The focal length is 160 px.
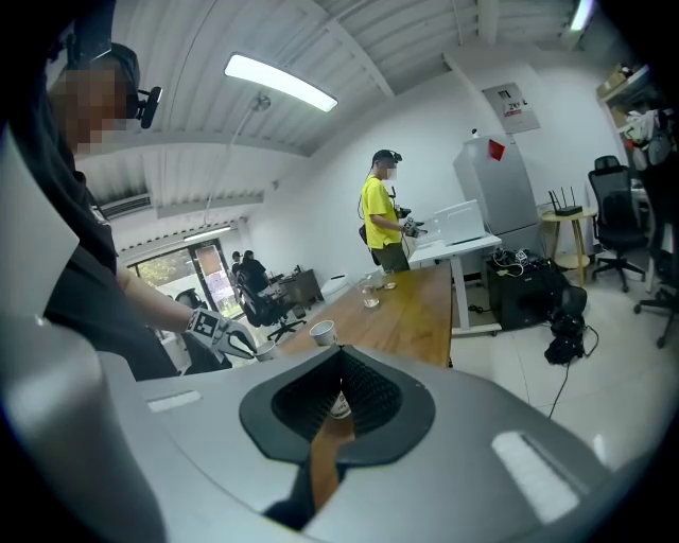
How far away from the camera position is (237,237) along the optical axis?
14.953 ft

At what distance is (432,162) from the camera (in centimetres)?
157.2

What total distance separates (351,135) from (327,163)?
24.08 inches

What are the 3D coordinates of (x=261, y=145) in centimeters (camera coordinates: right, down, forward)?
(-114.5, -172.3, 181.4)

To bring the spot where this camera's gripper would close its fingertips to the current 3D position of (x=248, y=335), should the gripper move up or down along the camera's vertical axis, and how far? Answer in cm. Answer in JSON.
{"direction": "down", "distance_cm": 14.4}

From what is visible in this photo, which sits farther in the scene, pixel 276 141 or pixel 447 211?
pixel 276 141

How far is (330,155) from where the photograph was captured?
2314 millimetres

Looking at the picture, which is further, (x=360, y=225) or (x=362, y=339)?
(x=360, y=225)

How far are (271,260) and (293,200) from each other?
192.4cm

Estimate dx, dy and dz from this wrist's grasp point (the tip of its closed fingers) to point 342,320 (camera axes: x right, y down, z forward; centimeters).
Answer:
(0.7, 16.6, 52.3)

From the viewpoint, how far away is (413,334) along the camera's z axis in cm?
38.8

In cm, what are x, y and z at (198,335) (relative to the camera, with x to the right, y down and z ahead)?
(-33.1, 15.9, 28.0)

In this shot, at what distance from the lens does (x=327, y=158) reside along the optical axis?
236.3 centimetres

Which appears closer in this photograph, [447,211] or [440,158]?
[447,211]

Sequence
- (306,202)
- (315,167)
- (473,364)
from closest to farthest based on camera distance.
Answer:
(473,364) → (315,167) → (306,202)

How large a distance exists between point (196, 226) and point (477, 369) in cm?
582.8

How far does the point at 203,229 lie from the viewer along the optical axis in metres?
3.732

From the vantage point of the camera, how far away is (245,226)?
4642mm

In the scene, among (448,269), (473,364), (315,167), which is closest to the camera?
(448,269)

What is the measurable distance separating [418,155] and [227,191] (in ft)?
11.580

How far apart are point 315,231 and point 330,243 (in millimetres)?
400

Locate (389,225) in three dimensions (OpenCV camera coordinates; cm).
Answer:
(37.2, -32.4, 119.8)

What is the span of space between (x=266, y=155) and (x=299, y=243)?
1.807m

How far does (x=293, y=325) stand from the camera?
2.340 metres

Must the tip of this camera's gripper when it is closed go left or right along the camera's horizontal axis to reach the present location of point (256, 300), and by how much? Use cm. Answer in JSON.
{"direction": "left", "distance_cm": 115.4}

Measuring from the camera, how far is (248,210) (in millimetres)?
4155

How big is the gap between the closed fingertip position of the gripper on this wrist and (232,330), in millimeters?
415
